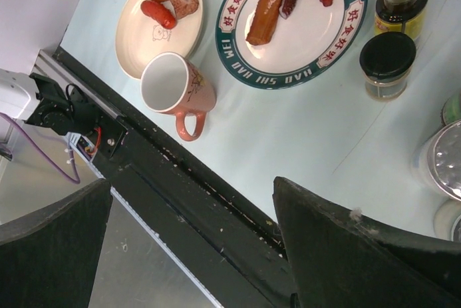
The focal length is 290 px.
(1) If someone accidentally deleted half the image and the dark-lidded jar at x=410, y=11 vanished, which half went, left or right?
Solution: right
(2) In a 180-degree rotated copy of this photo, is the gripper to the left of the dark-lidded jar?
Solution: no
